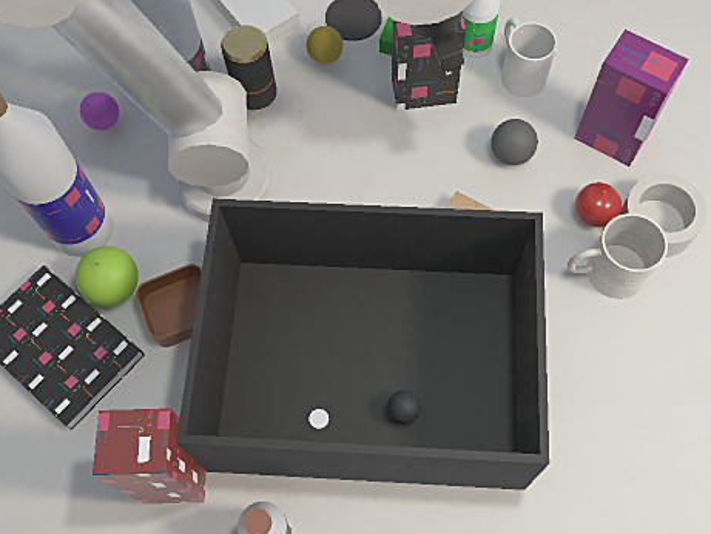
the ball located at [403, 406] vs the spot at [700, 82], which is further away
the spot at [700, 82]
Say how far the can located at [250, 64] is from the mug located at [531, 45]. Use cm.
42.4cm
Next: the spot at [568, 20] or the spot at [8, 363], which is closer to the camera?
the spot at [8, 363]
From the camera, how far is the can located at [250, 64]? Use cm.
116.8cm
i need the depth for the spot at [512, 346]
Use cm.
110.0cm
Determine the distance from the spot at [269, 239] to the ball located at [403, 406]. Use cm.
27.8cm
